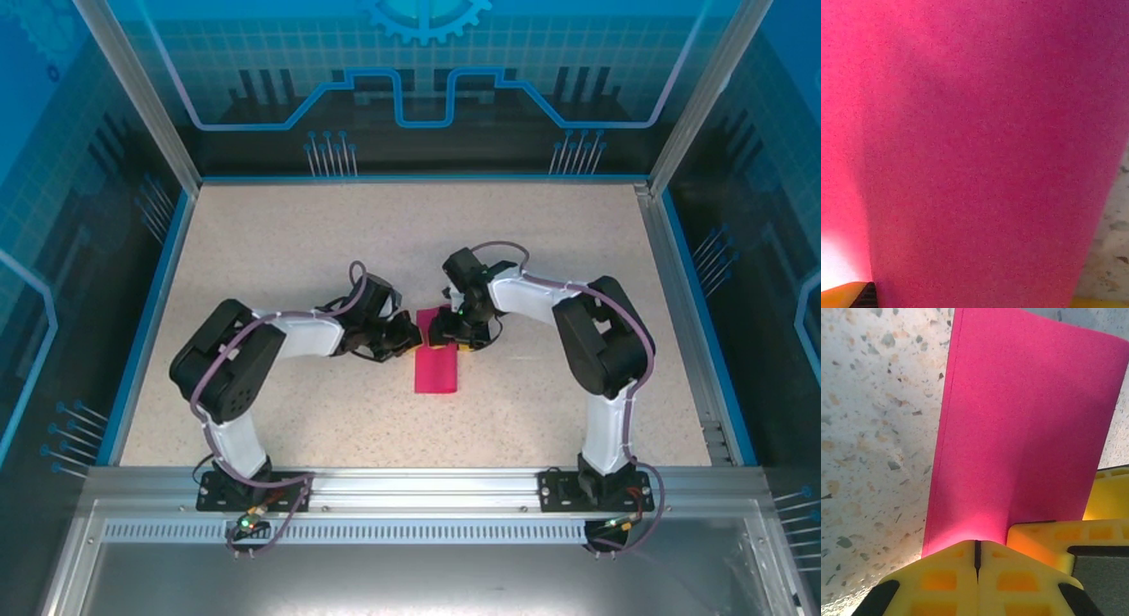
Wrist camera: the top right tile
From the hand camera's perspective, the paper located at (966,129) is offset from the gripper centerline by 4.9 centimeters up.
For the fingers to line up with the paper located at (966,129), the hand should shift 0.2 centimeters right.
